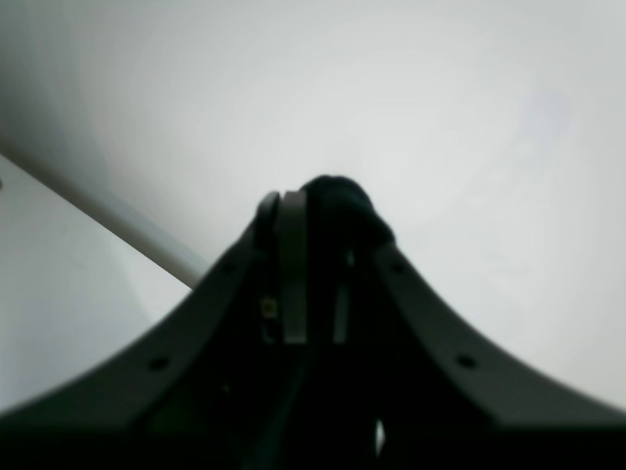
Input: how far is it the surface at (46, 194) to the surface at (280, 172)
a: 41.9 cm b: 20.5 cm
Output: a
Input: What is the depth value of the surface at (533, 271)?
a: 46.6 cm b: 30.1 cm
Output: a
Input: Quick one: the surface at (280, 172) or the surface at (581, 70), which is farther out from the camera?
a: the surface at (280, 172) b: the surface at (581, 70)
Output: a
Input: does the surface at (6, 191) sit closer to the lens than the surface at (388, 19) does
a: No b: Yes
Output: a
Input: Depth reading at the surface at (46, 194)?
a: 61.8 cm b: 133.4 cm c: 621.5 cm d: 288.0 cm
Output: a
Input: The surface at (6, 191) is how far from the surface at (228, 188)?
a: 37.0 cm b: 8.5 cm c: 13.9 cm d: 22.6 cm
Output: a
